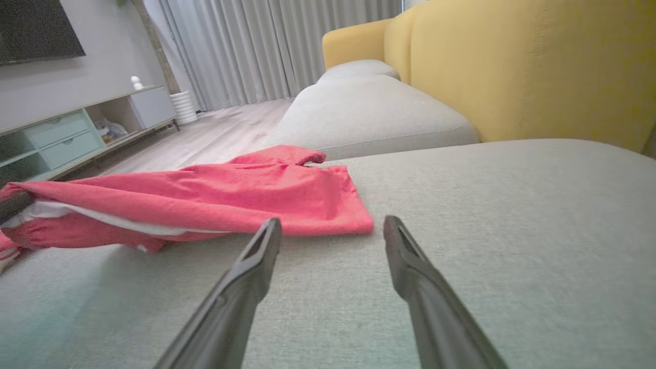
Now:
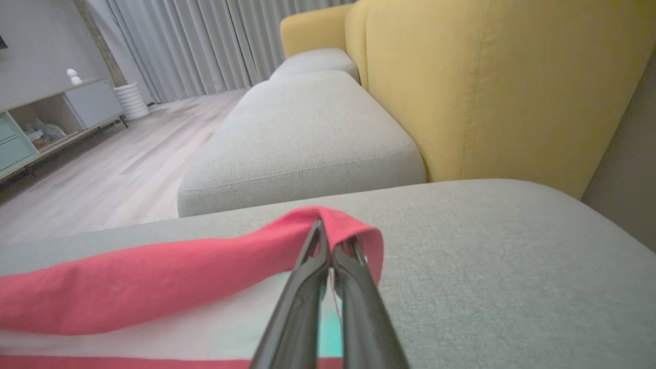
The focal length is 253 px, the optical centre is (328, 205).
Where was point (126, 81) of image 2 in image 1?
[179, 89]
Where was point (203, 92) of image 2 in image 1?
[245, 102]
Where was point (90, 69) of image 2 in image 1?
[149, 78]
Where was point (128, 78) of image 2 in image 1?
[181, 87]
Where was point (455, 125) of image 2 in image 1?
[514, 99]
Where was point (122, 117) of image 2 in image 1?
[174, 121]
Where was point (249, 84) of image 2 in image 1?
[288, 95]
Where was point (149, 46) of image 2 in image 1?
[201, 59]
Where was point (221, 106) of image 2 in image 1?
[263, 113]
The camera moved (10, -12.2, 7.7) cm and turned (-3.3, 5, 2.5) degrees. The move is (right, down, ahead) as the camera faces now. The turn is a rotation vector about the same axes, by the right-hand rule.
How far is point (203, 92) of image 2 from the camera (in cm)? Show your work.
Same point in image 1: (245, 102)
Lens distortion: small
Without the rotation = (245, 102) rotated by (3.3, -5, -2.5) degrees = (212, 85)
Shift in x = 212 − 203 = 9 px, too small to triangulate
Depth ≈ 334.0 cm
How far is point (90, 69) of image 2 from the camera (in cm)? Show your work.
Same point in image 1: (149, 78)
Lens distortion: too large to triangulate
Depth ≈ 249.2 cm
